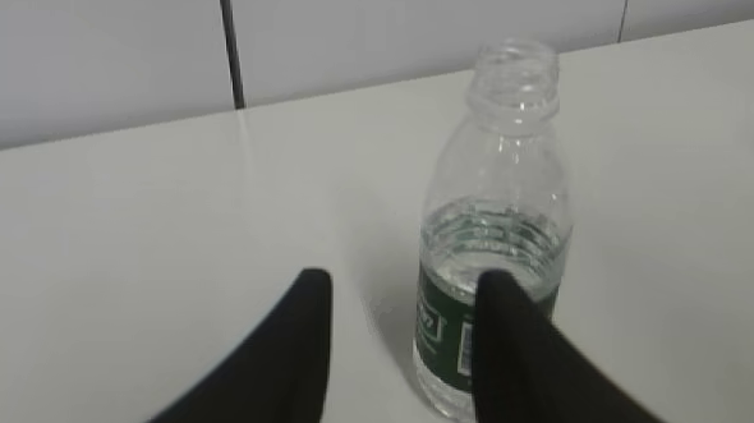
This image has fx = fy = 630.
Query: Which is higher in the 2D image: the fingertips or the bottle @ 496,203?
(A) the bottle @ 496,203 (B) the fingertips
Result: (A) the bottle @ 496,203
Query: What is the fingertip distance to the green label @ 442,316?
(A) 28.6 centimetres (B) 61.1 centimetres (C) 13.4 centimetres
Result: (C) 13.4 centimetres
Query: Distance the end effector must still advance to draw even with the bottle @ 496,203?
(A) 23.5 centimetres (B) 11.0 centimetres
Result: (B) 11.0 centimetres
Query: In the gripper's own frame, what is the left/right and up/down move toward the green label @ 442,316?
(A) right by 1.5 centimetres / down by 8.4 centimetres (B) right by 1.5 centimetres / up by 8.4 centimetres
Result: (A) right by 1.5 centimetres / down by 8.4 centimetres
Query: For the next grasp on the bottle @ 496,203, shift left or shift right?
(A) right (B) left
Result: (A) right
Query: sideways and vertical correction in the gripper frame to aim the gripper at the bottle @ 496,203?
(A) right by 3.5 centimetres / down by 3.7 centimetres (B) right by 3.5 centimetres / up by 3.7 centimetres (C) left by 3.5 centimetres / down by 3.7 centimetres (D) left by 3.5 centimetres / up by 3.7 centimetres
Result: (A) right by 3.5 centimetres / down by 3.7 centimetres
